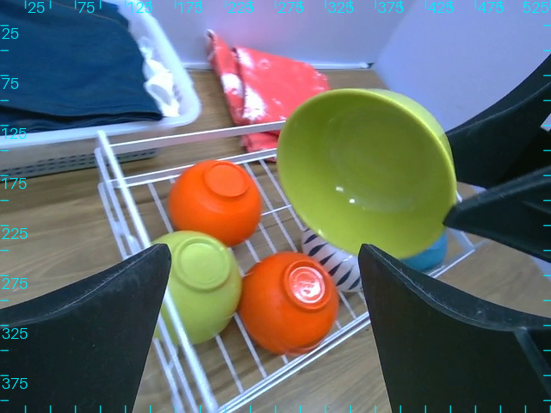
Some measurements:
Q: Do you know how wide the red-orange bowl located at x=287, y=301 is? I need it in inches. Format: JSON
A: {"value_in": 3.9}
